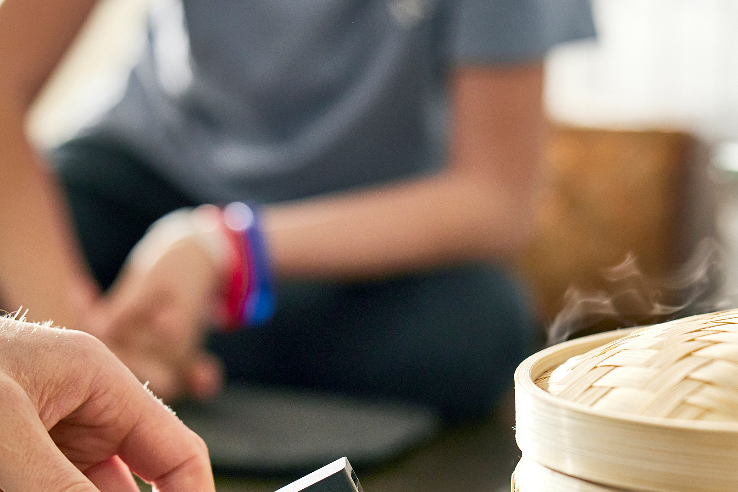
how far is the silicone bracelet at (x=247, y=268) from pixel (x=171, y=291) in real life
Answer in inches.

2.1

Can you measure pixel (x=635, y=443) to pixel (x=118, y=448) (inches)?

7.5

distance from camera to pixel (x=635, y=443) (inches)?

16.2

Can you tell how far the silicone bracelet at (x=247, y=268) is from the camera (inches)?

33.7

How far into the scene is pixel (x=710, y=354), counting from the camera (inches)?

16.7

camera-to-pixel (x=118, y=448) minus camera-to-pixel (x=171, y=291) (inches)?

-11.7

